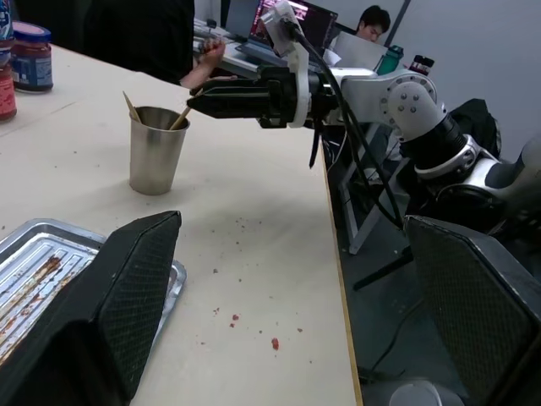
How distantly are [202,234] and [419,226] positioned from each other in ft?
0.930

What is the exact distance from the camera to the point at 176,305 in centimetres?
27.0

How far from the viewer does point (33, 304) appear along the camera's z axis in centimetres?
23.4

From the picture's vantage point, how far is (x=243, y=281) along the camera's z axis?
12.41 inches

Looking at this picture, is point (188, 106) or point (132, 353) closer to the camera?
point (132, 353)

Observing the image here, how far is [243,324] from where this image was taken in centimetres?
27.4

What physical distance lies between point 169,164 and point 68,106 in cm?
26.8

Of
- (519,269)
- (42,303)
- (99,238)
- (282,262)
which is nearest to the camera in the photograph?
(519,269)

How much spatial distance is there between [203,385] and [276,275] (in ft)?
0.437

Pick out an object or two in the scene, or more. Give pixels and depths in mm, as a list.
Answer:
- table [254,228]: 387 mm

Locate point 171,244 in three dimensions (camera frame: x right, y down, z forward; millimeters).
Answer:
(-28, 11, 94)

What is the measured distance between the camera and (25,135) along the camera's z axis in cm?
41.5

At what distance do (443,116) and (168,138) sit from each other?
0.916 ft

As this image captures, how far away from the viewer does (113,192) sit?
0.369 meters

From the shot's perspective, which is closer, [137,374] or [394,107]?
[137,374]

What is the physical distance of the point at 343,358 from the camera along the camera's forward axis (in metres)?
0.277

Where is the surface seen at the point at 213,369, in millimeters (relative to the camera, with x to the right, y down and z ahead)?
(-40, 115, 235)

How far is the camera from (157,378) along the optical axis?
8.58 inches
